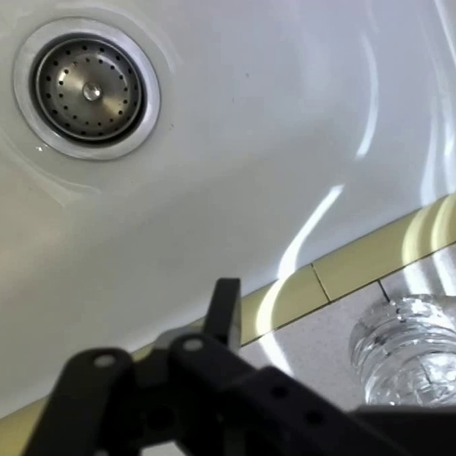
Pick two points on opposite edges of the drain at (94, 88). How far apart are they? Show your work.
True span: about 11.0 cm
Endpoints: (15, 88), (158, 88)
Span in the image = 158 - 15 = 143 px
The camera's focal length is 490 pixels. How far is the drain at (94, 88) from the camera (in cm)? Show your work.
Distance from the camera = focal length * true span / span in the image = 490 * 11.0 / 143 = 37.7 cm
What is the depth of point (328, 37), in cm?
36.4
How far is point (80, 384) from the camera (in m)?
0.10
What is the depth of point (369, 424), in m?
0.09
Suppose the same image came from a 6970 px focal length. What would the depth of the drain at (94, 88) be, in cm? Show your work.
Distance from the camera = focal length * true span / span in the image = 6970 * 11.0 / 143 = 536.2 cm
